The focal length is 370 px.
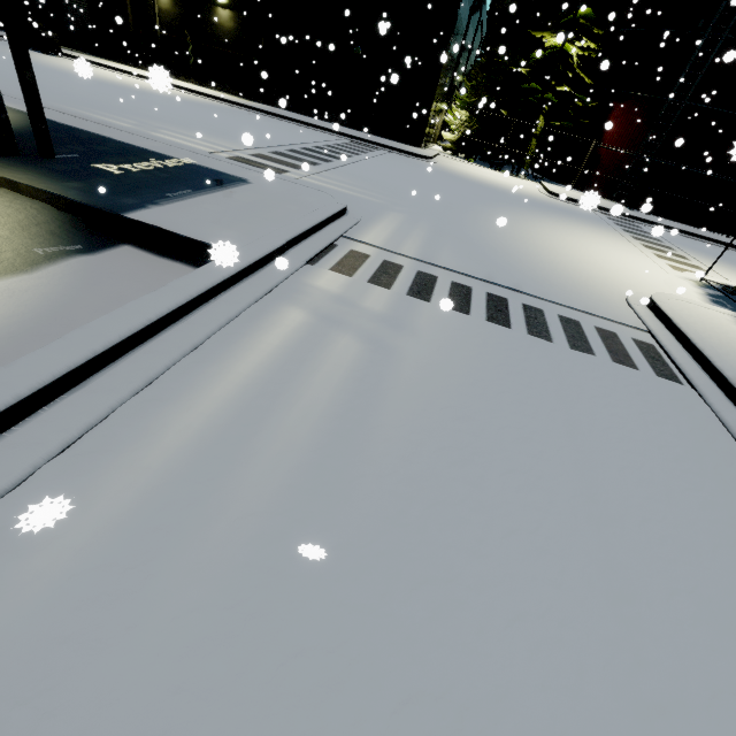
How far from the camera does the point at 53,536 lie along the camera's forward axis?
2.24 meters

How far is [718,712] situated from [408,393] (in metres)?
3.10

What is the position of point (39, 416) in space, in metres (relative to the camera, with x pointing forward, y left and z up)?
(2.77, 2.47, -0.37)

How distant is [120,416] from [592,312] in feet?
26.8

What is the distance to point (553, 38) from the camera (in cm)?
2292

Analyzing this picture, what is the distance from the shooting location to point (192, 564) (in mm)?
2287

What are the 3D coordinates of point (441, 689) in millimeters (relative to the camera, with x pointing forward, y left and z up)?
(2053, -407, -1793)

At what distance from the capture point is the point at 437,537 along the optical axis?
2781mm

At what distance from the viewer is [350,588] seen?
237cm

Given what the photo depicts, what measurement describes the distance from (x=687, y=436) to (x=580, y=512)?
2548 millimetres

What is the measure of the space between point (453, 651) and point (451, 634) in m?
0.09

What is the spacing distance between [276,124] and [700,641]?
981 inches

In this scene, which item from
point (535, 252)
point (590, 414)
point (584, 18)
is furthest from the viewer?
point (584, 18)

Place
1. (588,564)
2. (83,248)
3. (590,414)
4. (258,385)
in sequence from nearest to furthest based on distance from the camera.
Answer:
(588,564) < (258,385) < (590,414) < (83,248)

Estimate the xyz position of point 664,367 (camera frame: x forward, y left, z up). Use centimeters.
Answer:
(619, -498, 1)

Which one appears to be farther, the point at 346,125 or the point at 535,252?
the point at 346,125

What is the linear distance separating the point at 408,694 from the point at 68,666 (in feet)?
5.70

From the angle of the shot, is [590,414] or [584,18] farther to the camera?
[584,18]

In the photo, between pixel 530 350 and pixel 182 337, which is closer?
pixel 182 337

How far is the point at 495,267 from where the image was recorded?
27.8ft

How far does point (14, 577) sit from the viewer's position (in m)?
2.04

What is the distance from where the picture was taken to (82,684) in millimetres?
1774

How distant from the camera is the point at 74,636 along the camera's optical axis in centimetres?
190
